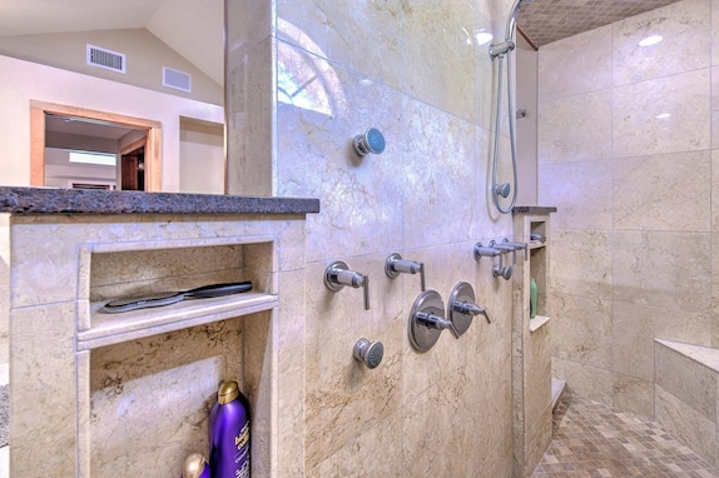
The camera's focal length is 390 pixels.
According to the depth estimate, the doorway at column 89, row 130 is 2.45 m from the camera.
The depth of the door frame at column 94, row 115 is 2.35 m.
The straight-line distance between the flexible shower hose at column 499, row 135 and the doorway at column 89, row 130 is 2.49 m.
